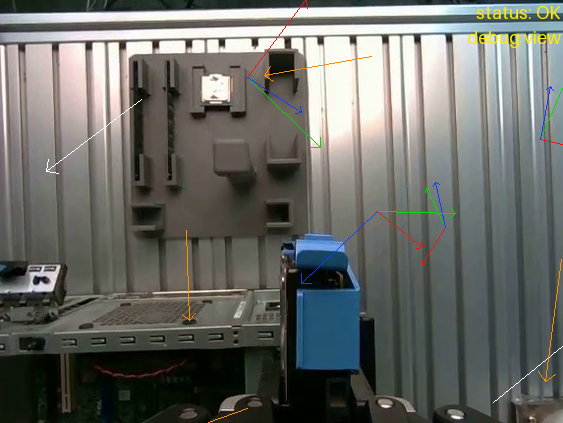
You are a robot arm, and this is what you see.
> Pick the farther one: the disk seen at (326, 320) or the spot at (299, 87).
The spot at (299, 87)
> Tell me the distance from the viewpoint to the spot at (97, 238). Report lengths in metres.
0.463 metres
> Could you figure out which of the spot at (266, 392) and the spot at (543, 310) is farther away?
The spot at (543, 310)
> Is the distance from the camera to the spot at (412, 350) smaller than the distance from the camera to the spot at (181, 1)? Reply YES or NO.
YES
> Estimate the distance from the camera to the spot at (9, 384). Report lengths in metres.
0.401 metres
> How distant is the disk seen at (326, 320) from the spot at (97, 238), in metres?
0.417 metres
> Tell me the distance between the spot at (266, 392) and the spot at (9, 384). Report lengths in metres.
0.415 metres
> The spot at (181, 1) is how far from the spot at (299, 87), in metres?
1.081 metres
